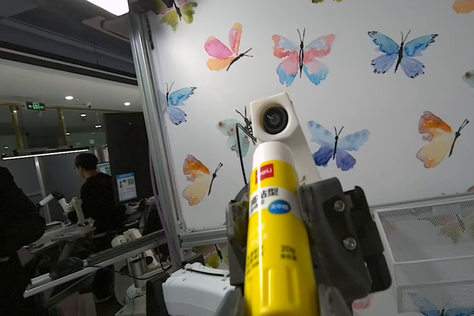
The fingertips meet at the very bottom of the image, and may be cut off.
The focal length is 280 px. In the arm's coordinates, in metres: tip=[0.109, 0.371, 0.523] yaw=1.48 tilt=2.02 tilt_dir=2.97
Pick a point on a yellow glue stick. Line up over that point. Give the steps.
Yellow glue stick: at (279, 271)
Spot straight below the gripper: (276, 307)
Gap right in the picture ≈ 0.002 m
Gap up in the picture ≈ -0.002 m
Picture right, in the arm's axes = (cos(yaw), sin(yaw)) = (cos(1.48), sin(1.48)) = (0.091, 0.996)
Picture up, in the arm's axes = (-sin(yaw), cos(yaw)) = (-0.996, 0.091)
Move = gap right × picture right + gap up × picture up = 0.002 × (0.091, 0.996) + (-0.002) × (-0.996, 0.091) = (0.002, 0.002) m
Goal = tip + move = (0.109, 0.371) + (0.002, 0.002) = (0.111, 0.373) m
Length of the move = √(0.002² + 0.002²) = 0.003 m
Already lined up (within 0.02 m)? 0.003 < 0.02, so yes
